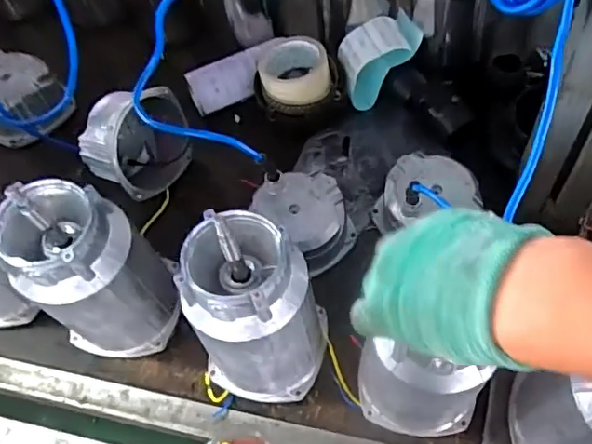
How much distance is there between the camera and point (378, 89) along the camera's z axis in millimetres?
783

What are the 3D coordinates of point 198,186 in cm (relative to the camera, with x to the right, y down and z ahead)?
(-13.5, -4.8, 79.6)

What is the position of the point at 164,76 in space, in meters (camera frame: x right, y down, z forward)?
(-0.210, -0.233, 0.930)

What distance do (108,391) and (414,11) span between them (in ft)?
2.05

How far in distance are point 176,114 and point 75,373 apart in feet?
1.19

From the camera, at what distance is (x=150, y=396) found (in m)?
0.65

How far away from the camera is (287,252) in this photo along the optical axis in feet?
1.61

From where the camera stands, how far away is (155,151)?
0.84 meters

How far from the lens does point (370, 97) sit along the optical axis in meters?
0.79

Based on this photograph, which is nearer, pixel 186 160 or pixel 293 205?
pixel 293 205

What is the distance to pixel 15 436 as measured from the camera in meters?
0.64

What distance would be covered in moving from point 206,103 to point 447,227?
58.6 cm

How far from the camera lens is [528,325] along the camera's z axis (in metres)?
0.24

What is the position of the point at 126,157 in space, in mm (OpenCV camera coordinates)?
(-238, -89, 808)

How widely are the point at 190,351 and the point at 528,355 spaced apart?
0.48 metres

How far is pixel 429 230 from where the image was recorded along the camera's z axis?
30.7 centimetres

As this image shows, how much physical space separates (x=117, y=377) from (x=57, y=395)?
6.9cm

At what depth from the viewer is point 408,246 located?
30.9 centimetres

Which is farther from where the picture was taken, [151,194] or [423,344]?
[151,194]

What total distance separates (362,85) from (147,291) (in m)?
0.40

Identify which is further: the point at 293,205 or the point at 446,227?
the point at 293,205

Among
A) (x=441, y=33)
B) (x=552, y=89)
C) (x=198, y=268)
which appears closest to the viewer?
(x=552, y=89)

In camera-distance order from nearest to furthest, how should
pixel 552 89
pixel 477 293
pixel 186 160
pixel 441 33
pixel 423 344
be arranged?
1. pixel 477 293
2. pixel 423 344
3. pixel 552 89
4. pixel 441 33
5. pixel 186 160
